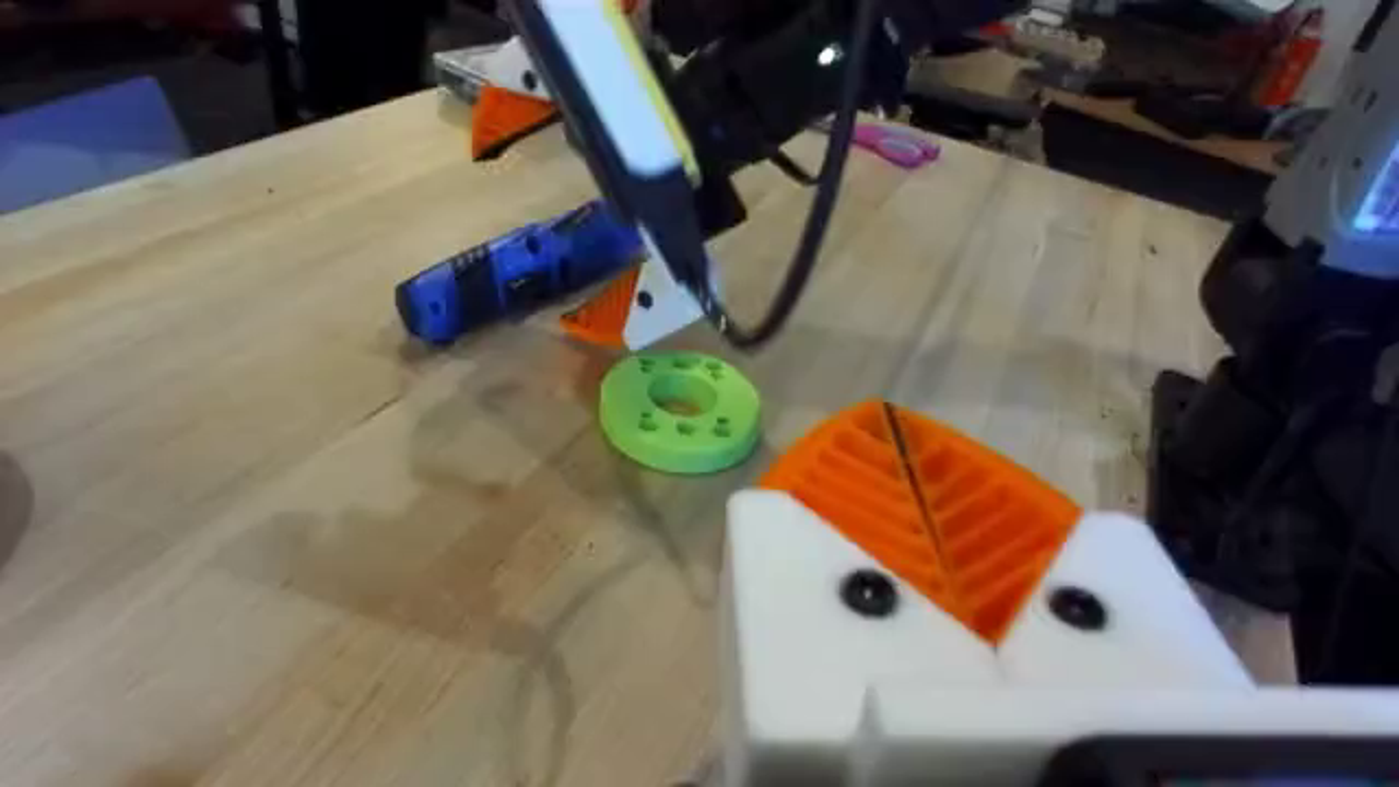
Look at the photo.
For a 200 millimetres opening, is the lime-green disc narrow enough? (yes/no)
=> yes
